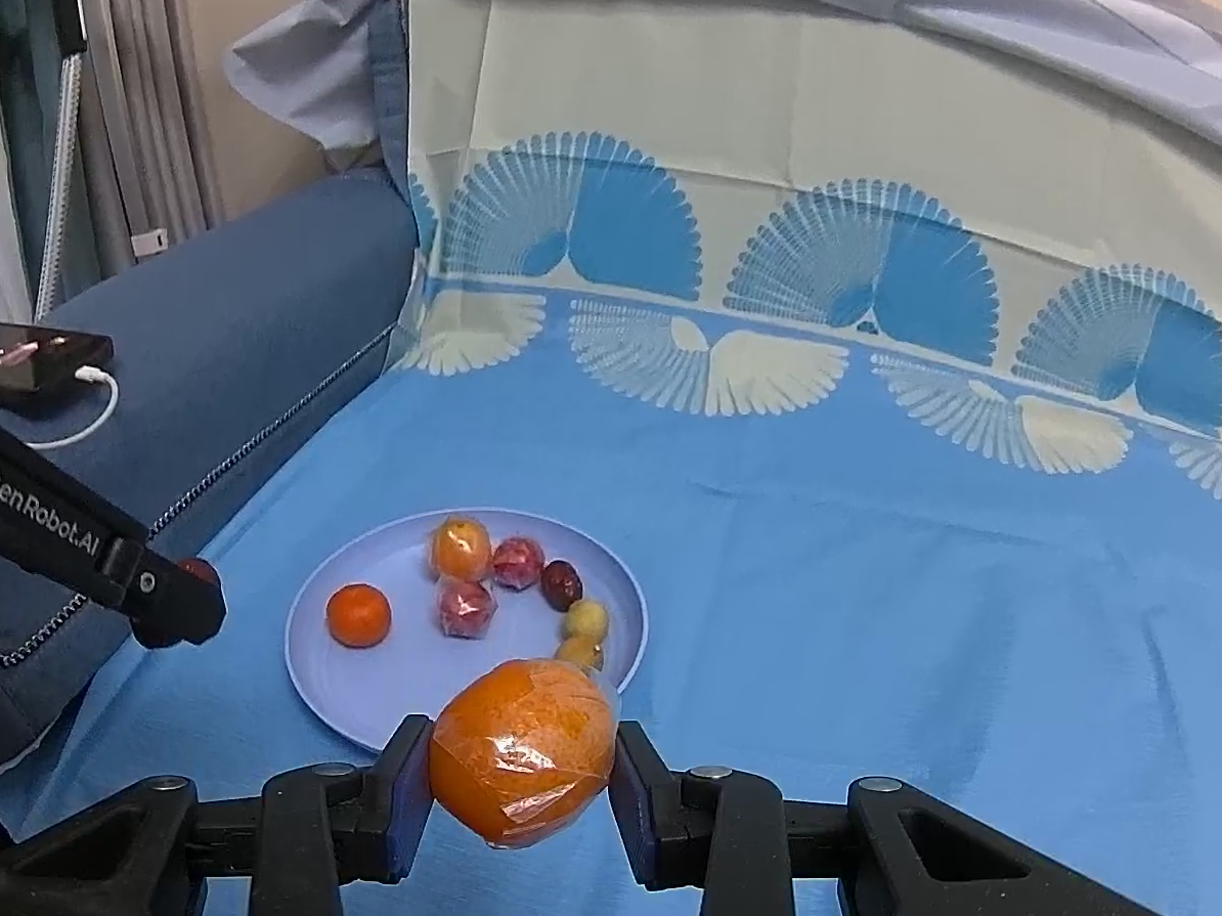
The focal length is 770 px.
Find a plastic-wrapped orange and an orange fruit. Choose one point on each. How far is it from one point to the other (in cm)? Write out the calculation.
Plastic-wrapped orange: at (521, 746), depth: about 12.8 cm
Orange fruit: at (356, 612), depth: about 42.0 cm
Difference in the image plane: about 9.4 cm
Depth difference = 42.0 - 12.8 = 29.2 cm
Total distance = sqrt(difference in the image plane^2 + depth difference^2) = sqrt(9.4^2 + 29.2^2) = 30.7 cm
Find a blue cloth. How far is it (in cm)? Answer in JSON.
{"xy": [1101, 663], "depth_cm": 37.5}
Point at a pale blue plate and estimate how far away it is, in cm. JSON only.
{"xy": [362, 695], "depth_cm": 40.3}
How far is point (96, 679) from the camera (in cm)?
39.7
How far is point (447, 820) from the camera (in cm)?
34.4
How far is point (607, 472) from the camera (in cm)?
57.0
